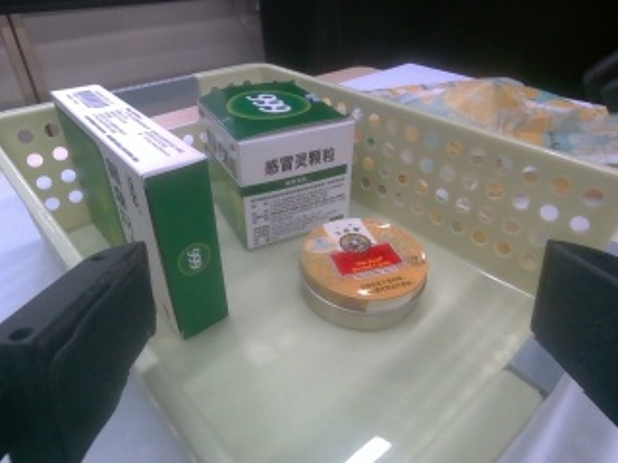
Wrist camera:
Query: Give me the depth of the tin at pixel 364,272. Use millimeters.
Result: 221mm
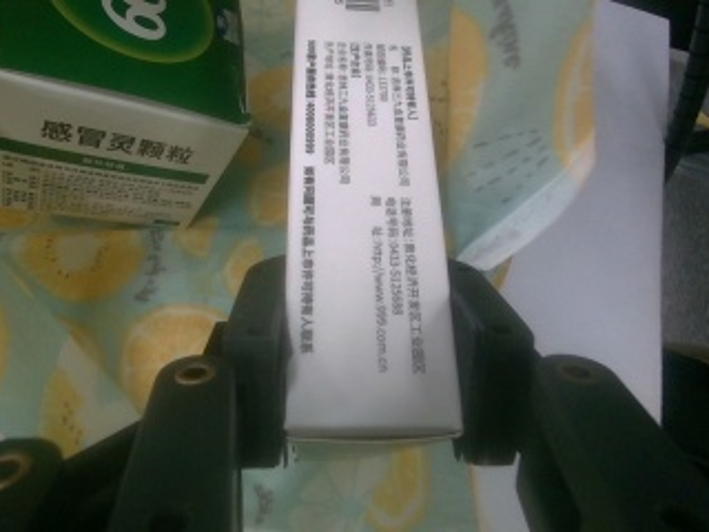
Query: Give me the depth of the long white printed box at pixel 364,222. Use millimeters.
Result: 79mm
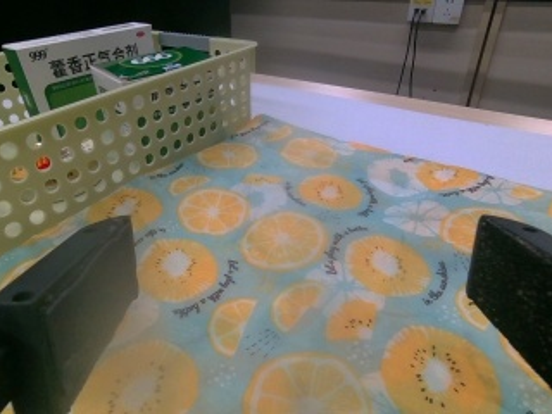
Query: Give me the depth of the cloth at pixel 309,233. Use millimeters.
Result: 237mm
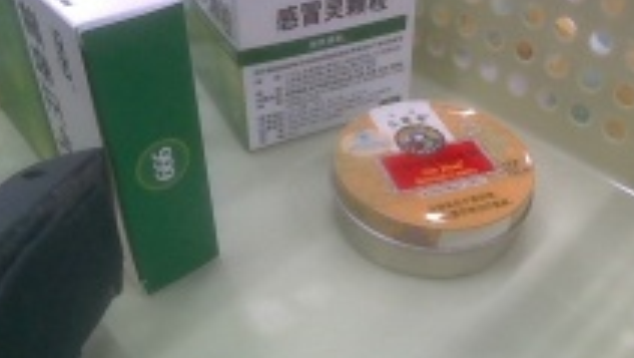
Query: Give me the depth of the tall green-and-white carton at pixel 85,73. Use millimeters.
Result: 162mm
